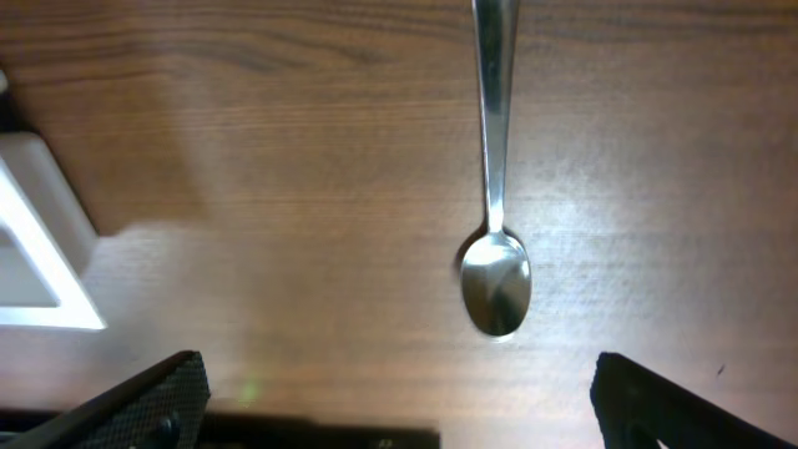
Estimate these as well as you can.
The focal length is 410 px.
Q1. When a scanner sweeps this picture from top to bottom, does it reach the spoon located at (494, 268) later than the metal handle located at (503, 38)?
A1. yes

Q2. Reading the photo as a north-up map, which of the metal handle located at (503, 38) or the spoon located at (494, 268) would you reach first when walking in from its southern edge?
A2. the spoon

